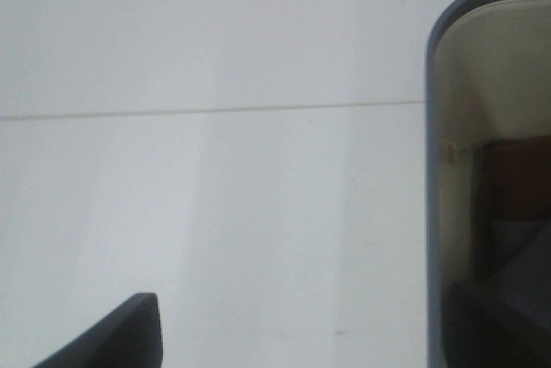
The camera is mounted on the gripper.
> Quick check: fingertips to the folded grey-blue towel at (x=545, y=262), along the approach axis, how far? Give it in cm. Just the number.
21.5
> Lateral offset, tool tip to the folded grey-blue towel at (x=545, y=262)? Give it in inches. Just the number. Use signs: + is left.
-7.8
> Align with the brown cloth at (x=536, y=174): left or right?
right
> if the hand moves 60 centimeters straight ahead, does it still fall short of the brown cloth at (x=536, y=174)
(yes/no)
no
